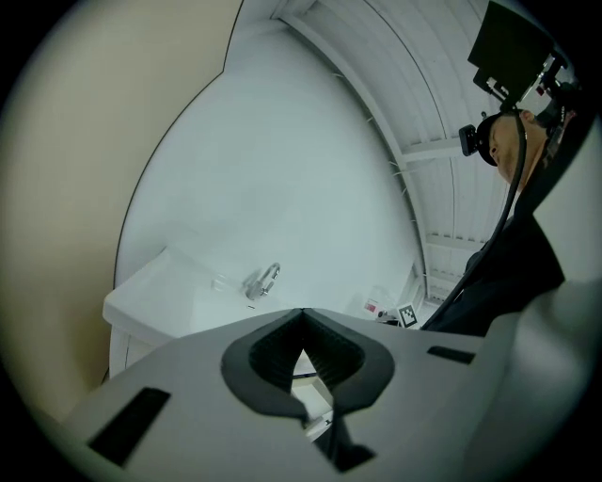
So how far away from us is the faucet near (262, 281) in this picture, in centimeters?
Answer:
It's 78.7 centimetres away.
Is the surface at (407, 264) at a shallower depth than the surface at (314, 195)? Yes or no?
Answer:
No
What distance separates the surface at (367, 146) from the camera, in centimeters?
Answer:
I'd estimate 128.0 centimetres.
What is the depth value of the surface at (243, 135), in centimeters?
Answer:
Around 67.5 centimetres.
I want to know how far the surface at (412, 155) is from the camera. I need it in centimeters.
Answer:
Somewhere near 125.3 centimetres.
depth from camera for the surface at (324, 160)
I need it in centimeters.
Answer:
It's 100.6 centimetres away.
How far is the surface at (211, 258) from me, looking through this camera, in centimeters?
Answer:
68.8 centimetres or so.
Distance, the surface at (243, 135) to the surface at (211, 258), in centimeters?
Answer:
It's about 71.7 centimetres.
